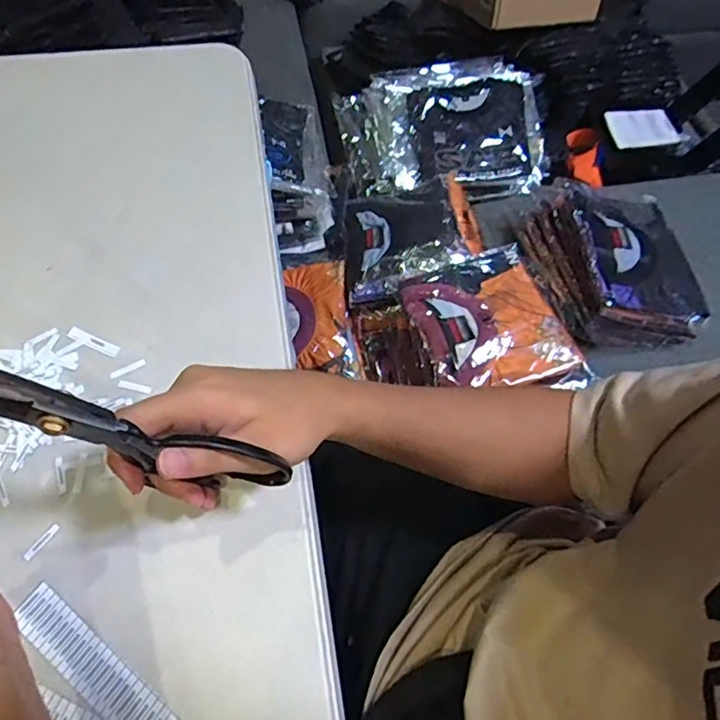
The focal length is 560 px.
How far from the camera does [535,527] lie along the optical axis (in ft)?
1.781

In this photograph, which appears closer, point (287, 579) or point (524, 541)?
point (287, 579)

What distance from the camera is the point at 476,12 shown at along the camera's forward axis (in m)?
1.114

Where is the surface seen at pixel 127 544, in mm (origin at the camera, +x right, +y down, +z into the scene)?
(-153, 120, 363)

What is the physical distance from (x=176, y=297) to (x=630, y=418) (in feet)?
1.169

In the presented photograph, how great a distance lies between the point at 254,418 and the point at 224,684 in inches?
6.19

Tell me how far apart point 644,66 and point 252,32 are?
79.8cm

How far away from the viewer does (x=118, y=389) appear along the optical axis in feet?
1.337

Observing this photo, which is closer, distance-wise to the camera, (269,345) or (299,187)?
(269,345)

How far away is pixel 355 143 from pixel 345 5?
0.495 metres

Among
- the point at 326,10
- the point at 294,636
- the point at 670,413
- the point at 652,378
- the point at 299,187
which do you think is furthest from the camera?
the point at 326,10

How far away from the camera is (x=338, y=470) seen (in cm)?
52.7

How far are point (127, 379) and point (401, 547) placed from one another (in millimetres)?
283

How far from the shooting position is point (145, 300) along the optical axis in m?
0.448

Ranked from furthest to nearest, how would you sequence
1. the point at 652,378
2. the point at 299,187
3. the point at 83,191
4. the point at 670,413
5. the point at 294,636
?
1. the point at 299,187
2. the point at 83,191
3. the point at 652,378
4. the point at 670,413
5. the point at 294,636

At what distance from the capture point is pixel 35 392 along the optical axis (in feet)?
0.839

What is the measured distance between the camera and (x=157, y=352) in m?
0.428

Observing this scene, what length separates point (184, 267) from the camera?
0.461 meters

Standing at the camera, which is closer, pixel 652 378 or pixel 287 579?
pixel 287 579

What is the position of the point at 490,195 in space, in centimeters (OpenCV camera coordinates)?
(22.5, -29.1, 98.5)

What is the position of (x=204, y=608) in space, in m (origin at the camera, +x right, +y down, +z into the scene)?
(-0.098, 0.154, 0.352)

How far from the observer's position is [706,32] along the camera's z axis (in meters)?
1.605

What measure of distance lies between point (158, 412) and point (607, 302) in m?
0.653
